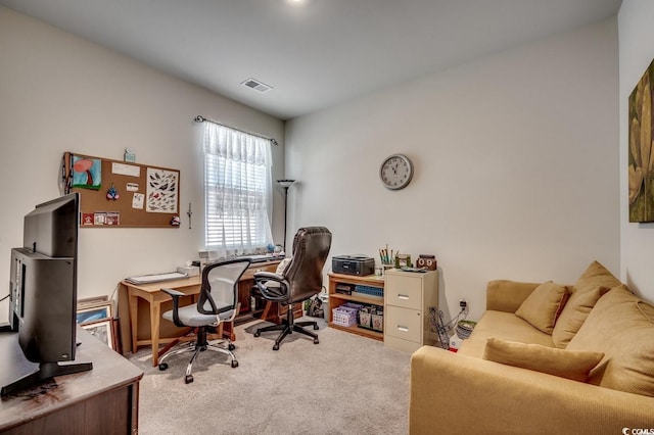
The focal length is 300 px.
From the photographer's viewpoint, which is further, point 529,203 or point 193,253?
point 193,253

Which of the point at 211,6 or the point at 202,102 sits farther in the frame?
the point at 202,102

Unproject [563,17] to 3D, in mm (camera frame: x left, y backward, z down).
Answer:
(-1885, -2400, -1592)

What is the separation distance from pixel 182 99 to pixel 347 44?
194 cm

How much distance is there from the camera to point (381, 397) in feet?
7.03

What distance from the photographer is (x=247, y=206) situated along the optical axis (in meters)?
4.05

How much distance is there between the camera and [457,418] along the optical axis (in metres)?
1.19

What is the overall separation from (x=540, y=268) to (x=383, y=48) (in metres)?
2.44

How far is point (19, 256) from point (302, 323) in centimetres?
270

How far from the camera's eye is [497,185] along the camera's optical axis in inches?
114

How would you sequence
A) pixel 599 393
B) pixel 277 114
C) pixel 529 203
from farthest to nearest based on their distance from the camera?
pixel 277 114 → pixel 529 203 → pixel 599 393

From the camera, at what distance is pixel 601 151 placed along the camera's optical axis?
2424mm

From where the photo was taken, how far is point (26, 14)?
236cm

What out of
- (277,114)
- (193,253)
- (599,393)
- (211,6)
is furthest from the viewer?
(277,114)

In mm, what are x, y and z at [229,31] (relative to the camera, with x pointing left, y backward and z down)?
(824, -2543, -1575)

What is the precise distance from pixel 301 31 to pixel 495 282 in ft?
9.19

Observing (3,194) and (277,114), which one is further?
(277,114)

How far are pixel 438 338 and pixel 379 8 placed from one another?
303 cm

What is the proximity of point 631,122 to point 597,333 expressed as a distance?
147 cm

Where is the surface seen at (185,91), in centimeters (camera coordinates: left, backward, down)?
(160, -341, -143)

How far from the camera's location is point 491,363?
4.05ft

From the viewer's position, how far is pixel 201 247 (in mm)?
3547

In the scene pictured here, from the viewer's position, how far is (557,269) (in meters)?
2.58
